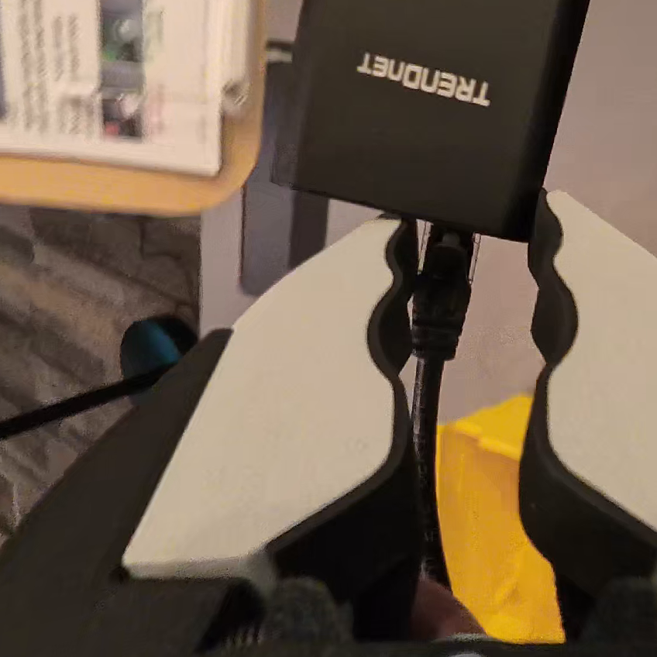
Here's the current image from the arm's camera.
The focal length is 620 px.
For point (42, 383) versus the black switch at (431, 80), closer to the camera is the black switch at (431, 80).
Measured from the camera, the farther of point (566, 263) and point (523, 635) is point (523, 635).
The Euclidean distance from point (212, 476) to the black switch at (431, 80) measures 0.08 m.
The z-distance from the camera to point (470, 77) is 0.11 m.
Of point (583, 320) and point (577, 528), the one in front from the camera's view is point (577, 528).
